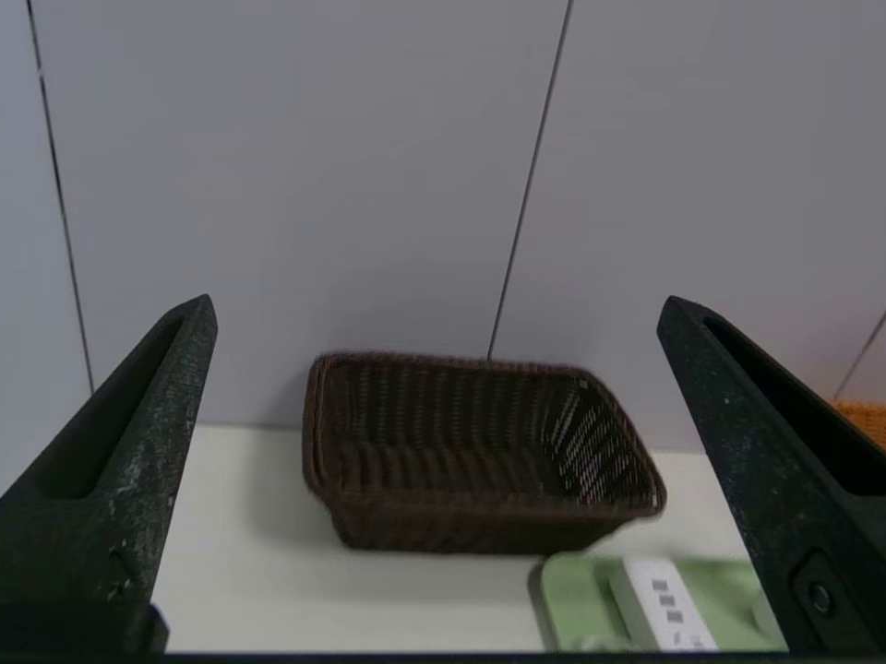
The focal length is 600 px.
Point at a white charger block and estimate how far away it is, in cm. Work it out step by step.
Pixel: (666, 625)
Opposite edges: (627, 626), (689, 594)
Size in the image = sqrt((689 - 627)**2 + (626 - 594)**2) = 70 px
Actual size ~ 5.6 cm
Depth = focal length * actual size / size in the image = 600 * 5.6 / 70 = 48.0 cm
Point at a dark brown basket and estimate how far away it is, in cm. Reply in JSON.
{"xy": [477, 457], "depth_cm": 61.5}
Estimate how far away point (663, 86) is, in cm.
47.1
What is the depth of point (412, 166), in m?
0.497
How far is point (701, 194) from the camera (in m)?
0.521
